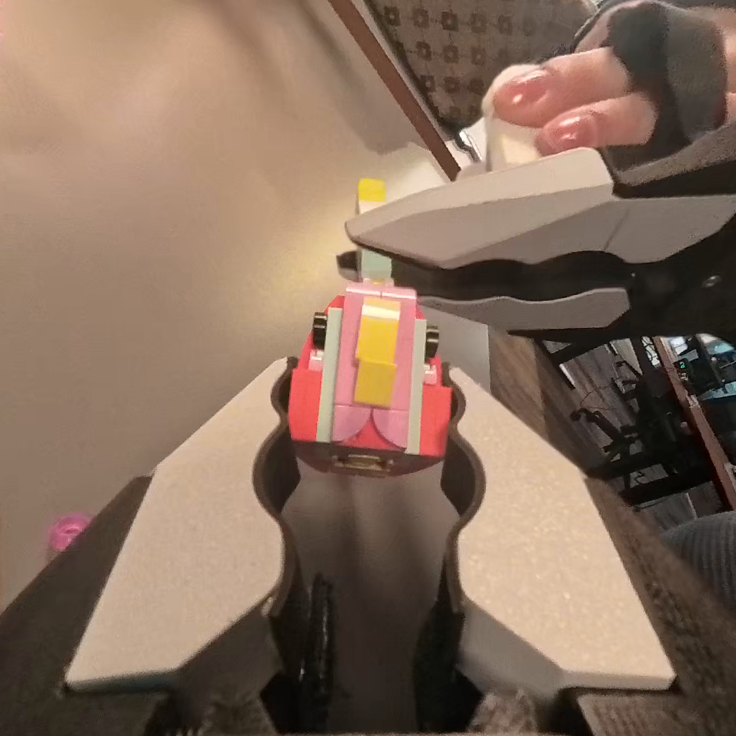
Question: Please verify whether the lens is less than 20 cm from the brick-built bird near (368, 390). True or false?
Answer: True.

Question: Range to the grey tabletop near (129, 173)? Roughly is fine. Answer in a sentence.
Answer: It's about 18 cm away.

Question: How distant is the brick-built bird near (368, 390) from the grey tabletop near (129, 173)? Roughly is fine. Tell me briefly.
Answer: Roughly 12 cm.

Question: Checking: how far is the spot at pixel (490, 231) from my camera right now? Roughly is fine. Answer in a sentence.
Answer: That's 13 cm.

Question: Could you estimate how far the spot at pixel (133, 188) is from the camera? Roughly is fine. Answer in a sentence.
Answer: I'd estimate 17 cm.

Question: What is the depth value of the spot at pixel (55, 413)? Roughly is fine. Tell me briefly.
Answer: 12 cm, roughly.

